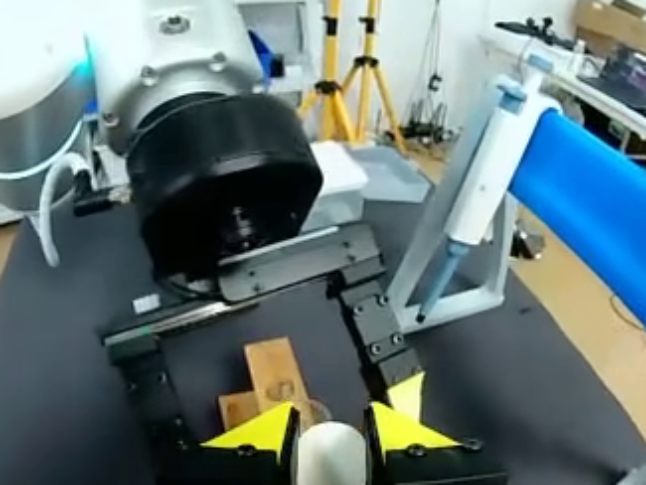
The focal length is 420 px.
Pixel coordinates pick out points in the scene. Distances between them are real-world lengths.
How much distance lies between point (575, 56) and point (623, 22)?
1.37 m

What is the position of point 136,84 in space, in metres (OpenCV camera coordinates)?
(-0.087, -0.074, 0.173)

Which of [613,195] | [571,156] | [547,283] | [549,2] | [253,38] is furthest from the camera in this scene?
[549,2]

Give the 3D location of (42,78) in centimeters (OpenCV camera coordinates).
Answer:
(-16.4, -9.7, 19.2)

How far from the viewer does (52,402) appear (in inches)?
13.37

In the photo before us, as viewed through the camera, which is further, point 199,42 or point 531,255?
point 531,255

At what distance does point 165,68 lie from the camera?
0.571 feet

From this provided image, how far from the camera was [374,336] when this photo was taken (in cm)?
18.9

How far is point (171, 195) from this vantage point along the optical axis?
11.7 centimetres

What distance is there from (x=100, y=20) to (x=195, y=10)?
2.35 inches

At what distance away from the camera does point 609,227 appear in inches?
8.17

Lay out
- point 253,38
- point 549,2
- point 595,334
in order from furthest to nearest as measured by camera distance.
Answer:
point 549,2 → point 253,38 → point 595,334

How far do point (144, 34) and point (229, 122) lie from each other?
10.3 centimetres

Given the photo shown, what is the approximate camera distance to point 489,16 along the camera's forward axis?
7.650ft

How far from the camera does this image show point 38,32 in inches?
7.15

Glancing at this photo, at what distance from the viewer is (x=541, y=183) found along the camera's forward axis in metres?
0.26

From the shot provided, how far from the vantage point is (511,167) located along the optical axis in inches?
10.52

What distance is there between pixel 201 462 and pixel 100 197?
0.15 m

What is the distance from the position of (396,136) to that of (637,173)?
7.281ft

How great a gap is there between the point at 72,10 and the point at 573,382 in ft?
1.79

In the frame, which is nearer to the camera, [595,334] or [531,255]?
[595,334]

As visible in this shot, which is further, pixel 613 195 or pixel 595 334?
pixel 595 334

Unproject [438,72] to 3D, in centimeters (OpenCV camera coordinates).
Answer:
(73.6, -110.2, 248.3)
